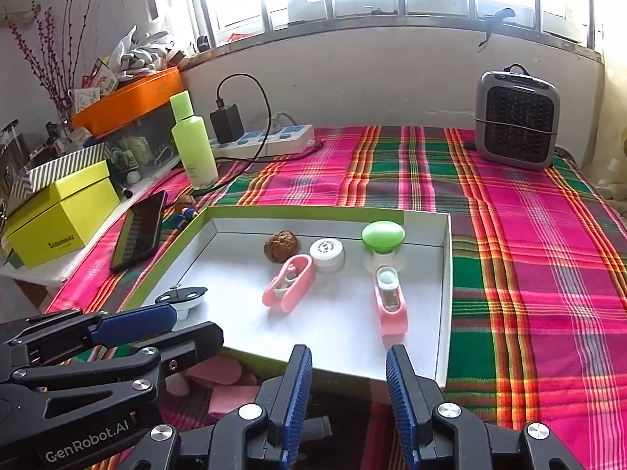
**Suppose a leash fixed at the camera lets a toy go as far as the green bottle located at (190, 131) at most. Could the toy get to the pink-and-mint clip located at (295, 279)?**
yes

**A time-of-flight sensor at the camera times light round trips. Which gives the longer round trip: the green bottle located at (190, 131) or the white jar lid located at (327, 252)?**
the green bottle

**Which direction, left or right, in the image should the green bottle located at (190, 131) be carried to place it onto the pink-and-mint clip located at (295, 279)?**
right

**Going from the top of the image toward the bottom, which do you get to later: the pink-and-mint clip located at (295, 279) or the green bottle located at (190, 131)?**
the pink-and-mint clip

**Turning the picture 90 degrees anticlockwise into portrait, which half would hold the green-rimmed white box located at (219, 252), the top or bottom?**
bottom

